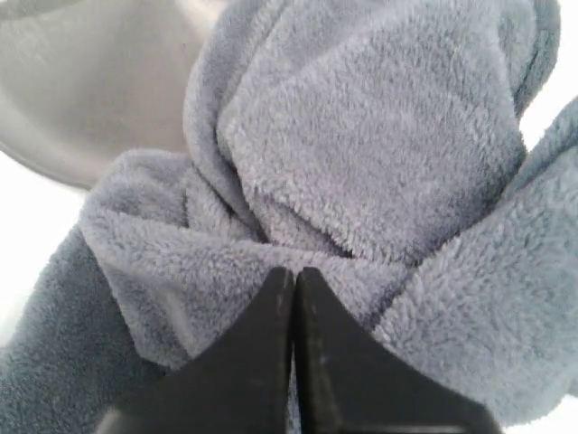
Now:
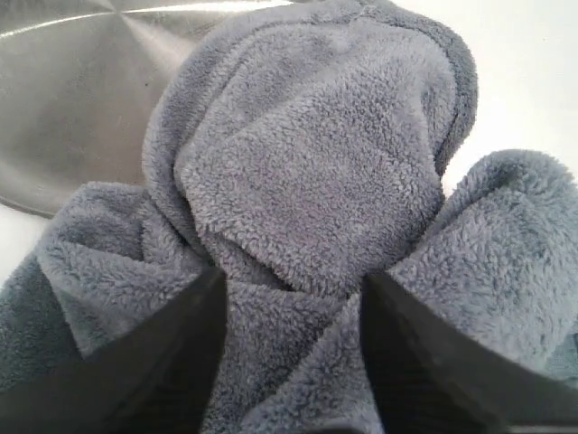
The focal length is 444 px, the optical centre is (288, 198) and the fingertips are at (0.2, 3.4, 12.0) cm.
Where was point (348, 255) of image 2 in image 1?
[416, 217]
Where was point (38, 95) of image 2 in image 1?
[74, 63]
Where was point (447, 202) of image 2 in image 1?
[531, 152]
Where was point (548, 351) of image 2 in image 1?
out of view
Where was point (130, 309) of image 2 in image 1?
[178, 280]
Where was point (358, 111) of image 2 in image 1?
[424, 48]
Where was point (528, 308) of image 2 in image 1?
out of view
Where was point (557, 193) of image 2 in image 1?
out of view
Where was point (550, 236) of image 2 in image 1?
out of view
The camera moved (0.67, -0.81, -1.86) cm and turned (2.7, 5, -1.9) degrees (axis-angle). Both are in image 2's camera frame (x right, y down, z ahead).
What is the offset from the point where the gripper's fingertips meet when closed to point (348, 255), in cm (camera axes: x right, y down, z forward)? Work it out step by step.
In image 1: (416, 217)
Lens distortion: small
Corrected for the turn = (416, 217) rotated by (-2.7, -5, 1.9) degrees = (374, 241)
Parallax in x = 374 - 348 = 26 px
Pixels from centre = 374 - 288 = 86 px
Depth = (focal length * move right - pixels from centre * move ahead) / parallax = (444 * 0.67 - 86 * (-1.86)) / 26 = (297.48 - (-159.96)) / 26 = 457.44 / 26 = 17.6 cm
Right of the camera = (x - centre x) * depth / focal length = (348 - 288) * 17.6 / 444 = 2.4 cm
Down from the camera = (y - centre y) * depth / focal length = (255 - 198) * 17.6 / 444 = 2.3 cm
Offset = (right, down, depth) - fingertips = (2.4, 2.3, 17.6) - (0.2, 3.4, 12.0) = (2.2, -1.1, 5.6) cm
If I closed now, would that point be between the fingertips? no
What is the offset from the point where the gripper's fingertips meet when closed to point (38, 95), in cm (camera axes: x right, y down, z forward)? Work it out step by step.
In image 1: (74, 63)
Lens distortion: small
Corrected for the turn = (74, 63) rotated by (-2.7, -5, 1.9) degrees = (32, 72)
Parallax in y = 72 - 95 = -23 px
Pixels from centre = 72 - 198 = -126 px
Depth = (focal length * move down - pixels from centre * move ahead) / parallax = (444 * (-0.81) - (-126) * (-1.86)) / (-23) = (-359.64 - 234.36) / (-23) = -594 / (-23) = 25.8 cm
Right of the camera ≈ -14.3 cm
Down from the camera ≈ -5.9 cm
Offset = (right, down, depth) - fingertips = (-14.3, -5.9, 25.8) - (0.2, 3.4, 12.0) = (-14.5, -9.3, 13.8) cm
If I closed now, would that point be between the fingertips? no
